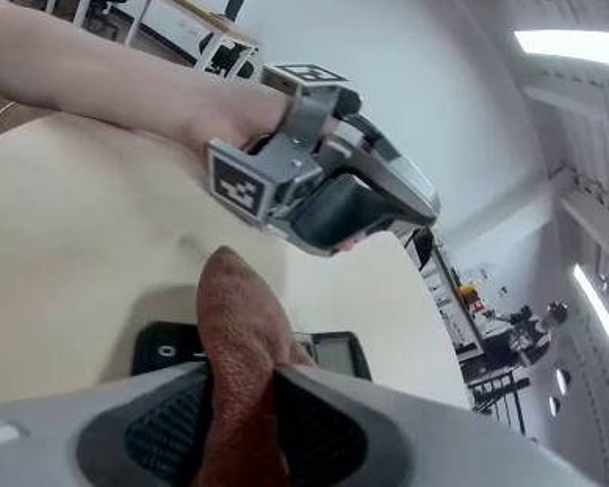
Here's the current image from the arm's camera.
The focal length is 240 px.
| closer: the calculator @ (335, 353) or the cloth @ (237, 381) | The cloth |
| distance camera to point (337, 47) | 227 centimetres |
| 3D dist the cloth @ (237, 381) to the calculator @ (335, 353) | 9 centimetres |
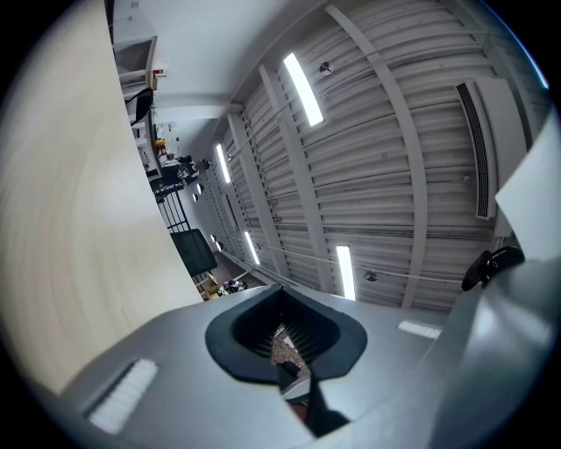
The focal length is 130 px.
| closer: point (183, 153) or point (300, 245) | Point (300, 245) |
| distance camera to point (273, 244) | 391 centimetres |
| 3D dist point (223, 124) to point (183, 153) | 209 centimetres |
